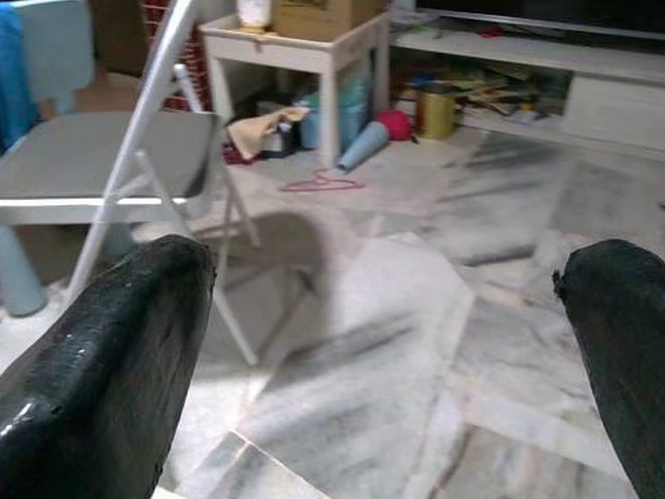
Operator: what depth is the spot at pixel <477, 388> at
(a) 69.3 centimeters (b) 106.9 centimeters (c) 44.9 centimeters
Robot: b
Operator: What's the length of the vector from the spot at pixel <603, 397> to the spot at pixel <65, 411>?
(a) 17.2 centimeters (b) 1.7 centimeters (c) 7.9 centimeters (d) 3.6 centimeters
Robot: c
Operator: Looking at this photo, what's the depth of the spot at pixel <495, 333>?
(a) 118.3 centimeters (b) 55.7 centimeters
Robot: a
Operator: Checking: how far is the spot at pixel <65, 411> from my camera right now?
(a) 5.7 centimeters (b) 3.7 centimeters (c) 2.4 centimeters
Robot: a
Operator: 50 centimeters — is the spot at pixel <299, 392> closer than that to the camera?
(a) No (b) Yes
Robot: a
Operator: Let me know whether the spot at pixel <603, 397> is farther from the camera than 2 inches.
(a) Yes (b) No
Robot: a
